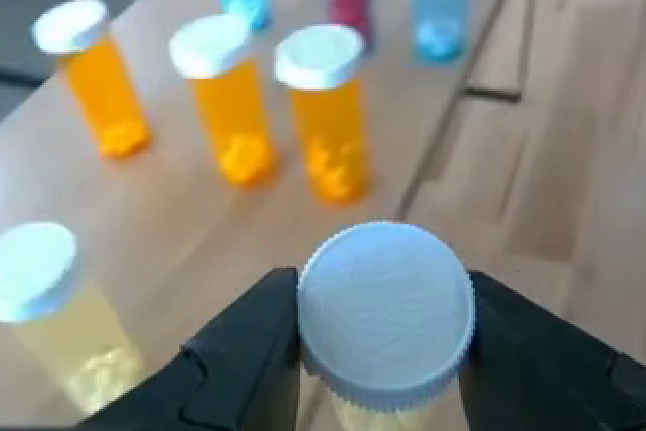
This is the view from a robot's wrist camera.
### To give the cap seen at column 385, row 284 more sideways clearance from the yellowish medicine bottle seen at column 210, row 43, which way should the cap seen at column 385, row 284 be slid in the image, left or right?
Right.

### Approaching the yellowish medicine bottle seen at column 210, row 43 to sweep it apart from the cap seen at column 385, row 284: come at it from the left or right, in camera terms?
Right.

